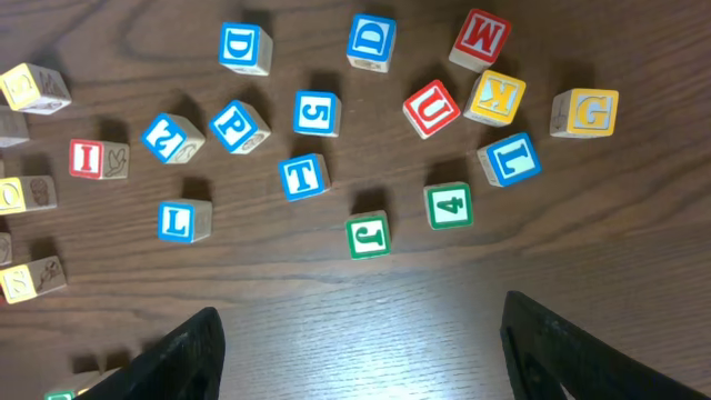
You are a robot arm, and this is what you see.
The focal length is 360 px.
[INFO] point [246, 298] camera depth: 12.5 in
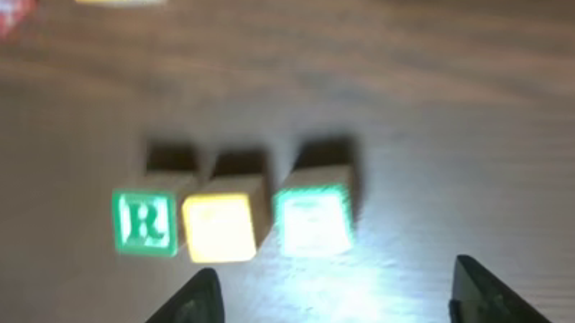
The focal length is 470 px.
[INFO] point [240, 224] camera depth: 8.1 in
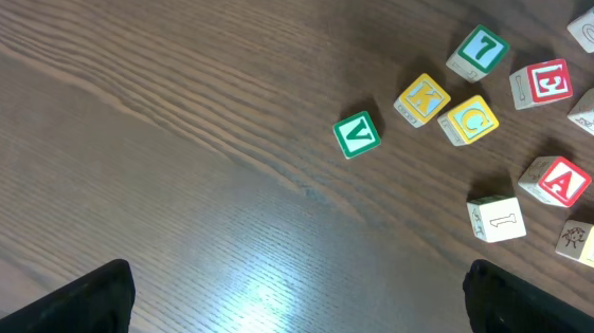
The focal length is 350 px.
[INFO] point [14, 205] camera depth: 13.7 in
